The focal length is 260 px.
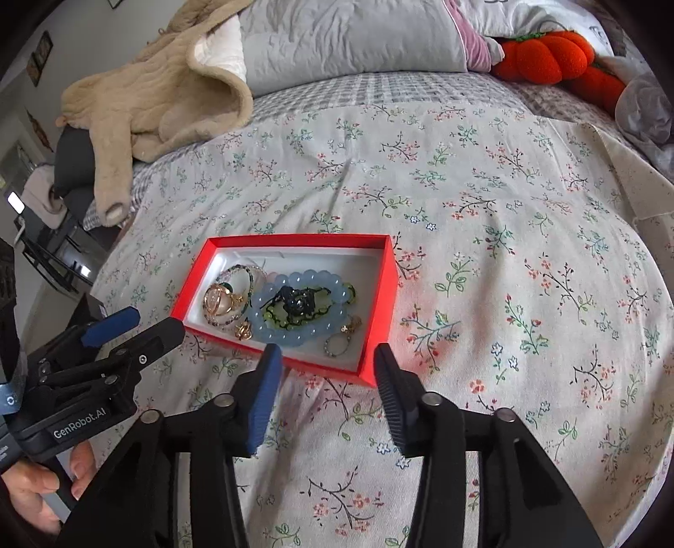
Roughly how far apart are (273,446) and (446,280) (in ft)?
0.64

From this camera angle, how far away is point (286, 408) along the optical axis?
18.7 centimetres

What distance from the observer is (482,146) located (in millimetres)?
274

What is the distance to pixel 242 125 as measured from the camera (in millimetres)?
414

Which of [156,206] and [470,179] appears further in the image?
[156,206]

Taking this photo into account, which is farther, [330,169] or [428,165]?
[330,169]

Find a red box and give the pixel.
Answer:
(381, 312)

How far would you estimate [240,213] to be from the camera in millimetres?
343

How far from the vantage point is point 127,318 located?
0.583ft

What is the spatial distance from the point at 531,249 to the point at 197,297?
1.041 feet

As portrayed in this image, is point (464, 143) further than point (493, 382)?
Yes

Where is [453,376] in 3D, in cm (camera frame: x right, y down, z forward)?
(8.6, 6.3, 15.7)

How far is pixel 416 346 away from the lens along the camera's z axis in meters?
0.18

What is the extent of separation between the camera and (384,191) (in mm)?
273

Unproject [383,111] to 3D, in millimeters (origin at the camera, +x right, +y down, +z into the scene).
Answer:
(83, -266, 326)

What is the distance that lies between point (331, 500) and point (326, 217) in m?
0.26

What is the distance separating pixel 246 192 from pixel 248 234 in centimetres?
12.2

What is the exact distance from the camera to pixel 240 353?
0.23 metres
